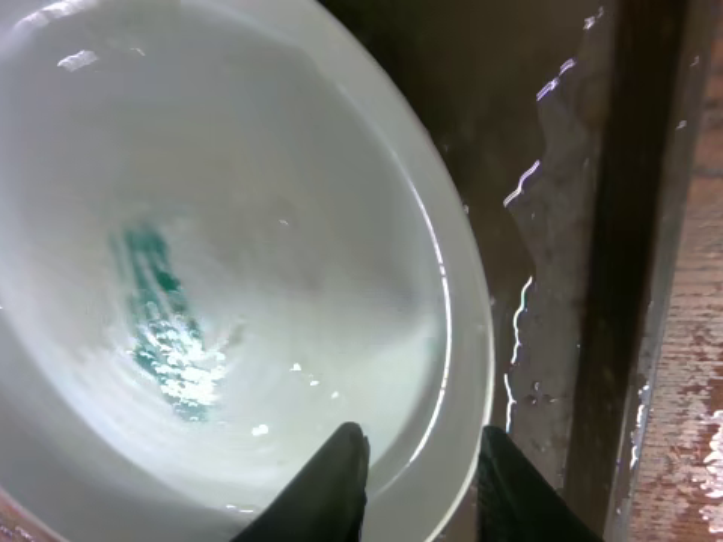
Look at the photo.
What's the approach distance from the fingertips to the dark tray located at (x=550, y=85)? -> 44 millimeters
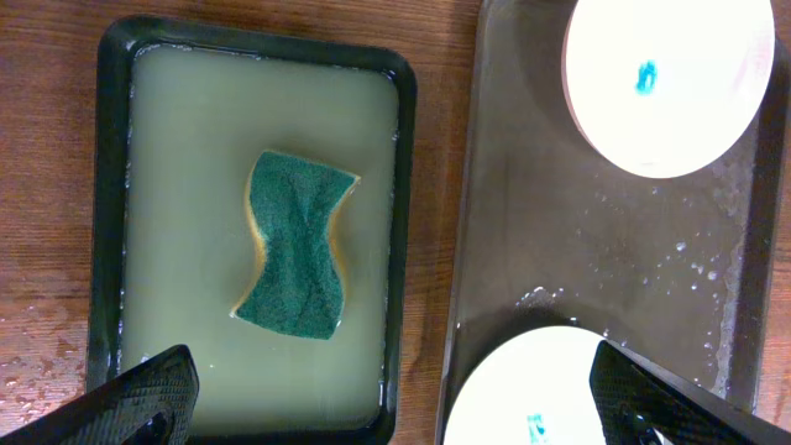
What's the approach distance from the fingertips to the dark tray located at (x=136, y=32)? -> 191 millimeters
